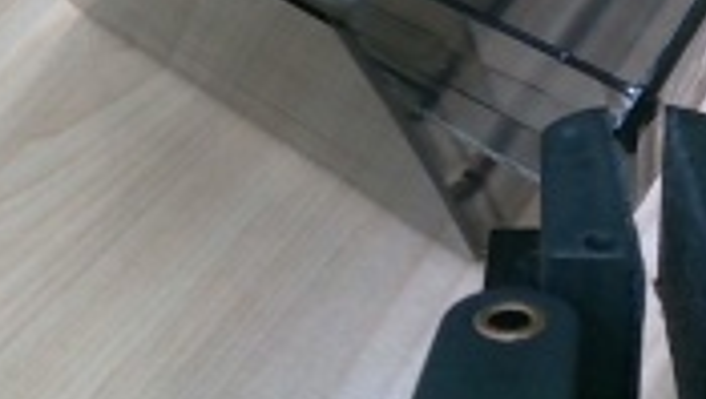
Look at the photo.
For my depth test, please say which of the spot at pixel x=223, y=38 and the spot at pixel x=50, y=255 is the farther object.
Farther: the spot at pixel x=50, y=255
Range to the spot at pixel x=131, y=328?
It's roughly 21.5 cm from the lens.
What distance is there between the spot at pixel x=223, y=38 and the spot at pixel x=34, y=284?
That's roughly 10.0 cm.
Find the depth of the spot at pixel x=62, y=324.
Depth: 22.0 cm.
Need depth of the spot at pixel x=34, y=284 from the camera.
The depth is 22.6 cm.
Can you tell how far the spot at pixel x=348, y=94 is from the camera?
Roughly 12.5 cm from the viewpoint.
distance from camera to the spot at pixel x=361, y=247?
20.6 cm or so.
